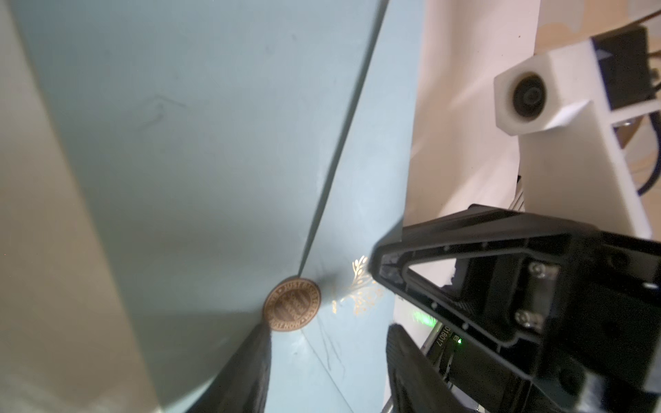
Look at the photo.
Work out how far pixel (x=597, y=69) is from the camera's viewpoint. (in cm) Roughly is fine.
10 centimeters
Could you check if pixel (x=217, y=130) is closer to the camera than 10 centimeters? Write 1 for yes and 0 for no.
1
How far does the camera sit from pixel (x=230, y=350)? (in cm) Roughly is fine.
9 centimeters
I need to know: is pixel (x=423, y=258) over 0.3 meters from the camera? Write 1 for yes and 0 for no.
0
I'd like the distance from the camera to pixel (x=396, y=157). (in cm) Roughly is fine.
11 centimeters
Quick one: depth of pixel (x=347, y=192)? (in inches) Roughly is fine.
4 inches
